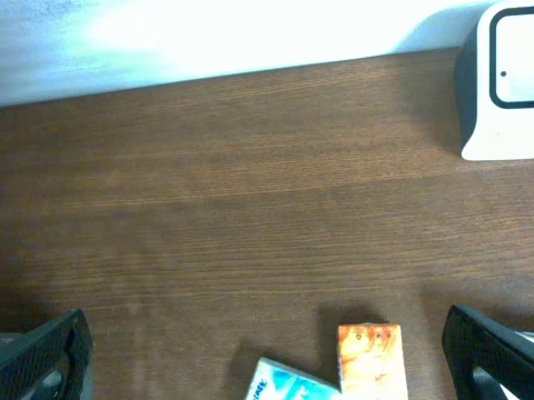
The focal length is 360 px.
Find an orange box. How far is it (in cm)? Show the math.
Position in the image: (373, 377)
Endpoints: (339, 362), (403, 362)
Apparent size = 403 - 339 = 64 px
Physical size ≈ 5.3 cm
Depth = focal length · physical size / apparent size = 360 · 5.3 / 64 = 29.8 cm
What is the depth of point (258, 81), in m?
0.42
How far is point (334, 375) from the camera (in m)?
0.33
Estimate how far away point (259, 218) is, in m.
0.38
